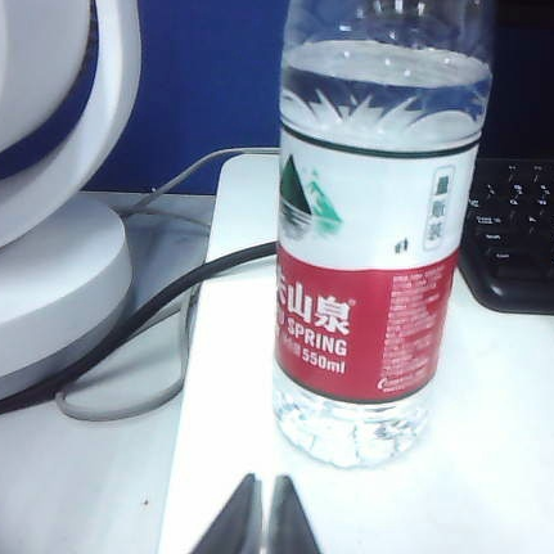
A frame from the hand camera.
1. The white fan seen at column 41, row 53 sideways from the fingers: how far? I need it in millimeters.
Roughly 119 mm left for the white fan seen at column 41, row 53.
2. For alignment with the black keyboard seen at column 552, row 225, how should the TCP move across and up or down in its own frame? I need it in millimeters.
In the gripper's own frame, pointing the fingers straight at the black keyboard seen at column 552, row 225 calls for a shift of 149 mm right and 86 mm down.
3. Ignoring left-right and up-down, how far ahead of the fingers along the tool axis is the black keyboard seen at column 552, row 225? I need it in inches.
The black keyboard seen at column 552, row 225 is 10.3 in ahead.
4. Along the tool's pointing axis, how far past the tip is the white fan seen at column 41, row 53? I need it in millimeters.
Around 205 mm forward.
